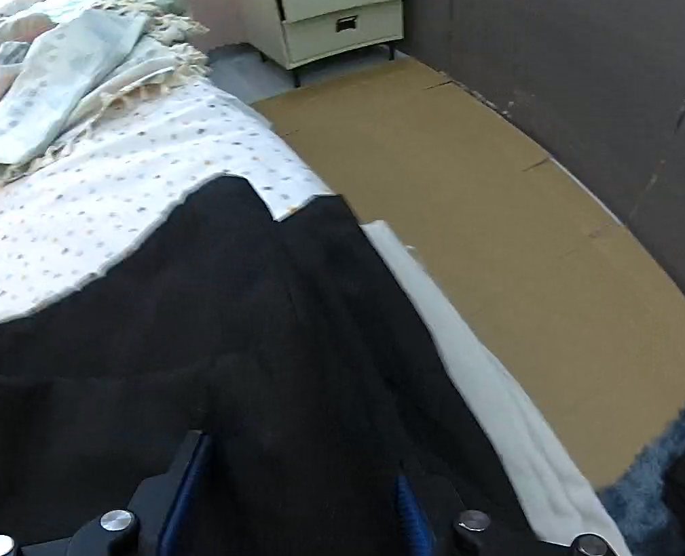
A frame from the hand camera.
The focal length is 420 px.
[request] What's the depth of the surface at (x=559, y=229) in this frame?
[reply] 853 millimetres
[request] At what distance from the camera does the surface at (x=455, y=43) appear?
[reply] 1110 millimetres
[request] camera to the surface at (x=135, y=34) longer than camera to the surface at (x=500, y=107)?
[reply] no
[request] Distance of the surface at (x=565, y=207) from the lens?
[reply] 889 millimetres
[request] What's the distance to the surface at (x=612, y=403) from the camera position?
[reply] 624 millimetres
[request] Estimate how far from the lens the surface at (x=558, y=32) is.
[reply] 769 millimetres
